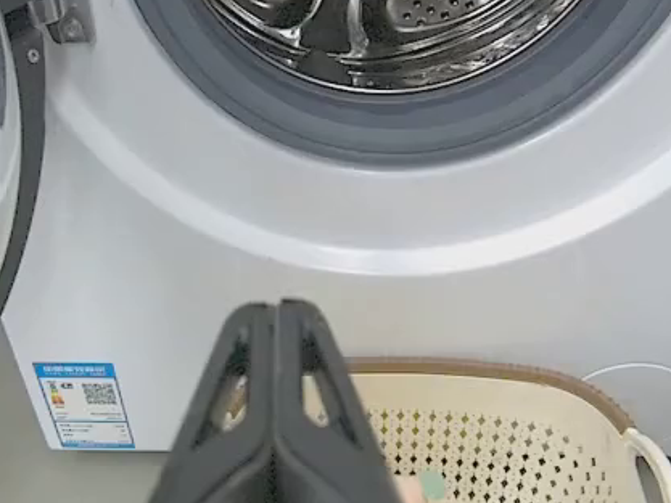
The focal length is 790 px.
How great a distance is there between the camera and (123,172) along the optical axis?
1.706 ft

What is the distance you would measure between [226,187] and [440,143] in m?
0.15

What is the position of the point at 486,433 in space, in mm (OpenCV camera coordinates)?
(118, 147, 630)

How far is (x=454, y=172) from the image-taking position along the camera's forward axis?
53.5cm

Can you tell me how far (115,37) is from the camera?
1.583 feet

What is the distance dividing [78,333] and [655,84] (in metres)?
0.45

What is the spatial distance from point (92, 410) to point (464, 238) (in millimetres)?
346

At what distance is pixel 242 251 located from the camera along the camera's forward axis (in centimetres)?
55.3

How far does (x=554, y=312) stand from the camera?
1.911ft

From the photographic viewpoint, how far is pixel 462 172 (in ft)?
1.76

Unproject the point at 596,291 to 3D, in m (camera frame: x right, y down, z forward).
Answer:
(0.184, 0.030, 0.569)

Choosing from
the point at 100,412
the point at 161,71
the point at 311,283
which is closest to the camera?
the point at 161,71

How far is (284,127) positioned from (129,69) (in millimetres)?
105

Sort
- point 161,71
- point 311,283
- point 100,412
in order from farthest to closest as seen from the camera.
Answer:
1. point 100,412
2. point 311,283
3. point 161,71

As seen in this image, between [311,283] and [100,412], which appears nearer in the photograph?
[311,283]

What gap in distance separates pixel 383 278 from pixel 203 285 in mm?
132

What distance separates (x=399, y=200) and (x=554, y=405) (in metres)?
0.20

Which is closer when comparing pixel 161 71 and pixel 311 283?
pixel 161 71

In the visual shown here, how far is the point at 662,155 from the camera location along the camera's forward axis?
52.0cm

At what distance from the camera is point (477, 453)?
64.1cm

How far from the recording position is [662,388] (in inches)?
24.79

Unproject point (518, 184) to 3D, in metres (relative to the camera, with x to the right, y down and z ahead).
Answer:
(0.121, -0.044, 0.538)
